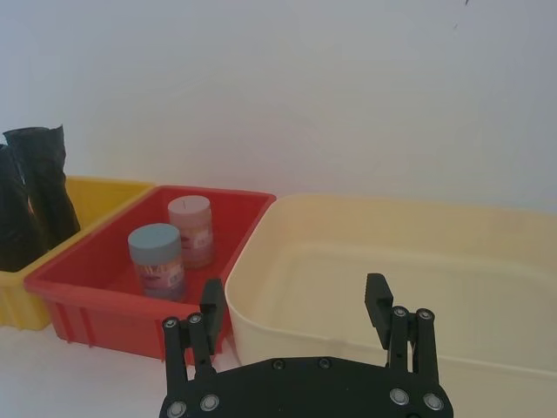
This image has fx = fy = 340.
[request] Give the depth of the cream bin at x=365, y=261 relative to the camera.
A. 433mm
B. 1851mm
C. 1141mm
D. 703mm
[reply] A.
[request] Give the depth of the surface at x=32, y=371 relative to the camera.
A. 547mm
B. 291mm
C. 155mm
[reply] B.
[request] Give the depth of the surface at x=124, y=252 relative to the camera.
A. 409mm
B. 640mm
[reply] A.
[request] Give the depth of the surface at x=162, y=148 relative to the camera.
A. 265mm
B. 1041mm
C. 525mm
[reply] C.
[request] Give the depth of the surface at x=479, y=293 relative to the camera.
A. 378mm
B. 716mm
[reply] A.
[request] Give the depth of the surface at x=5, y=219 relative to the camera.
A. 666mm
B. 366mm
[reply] B.
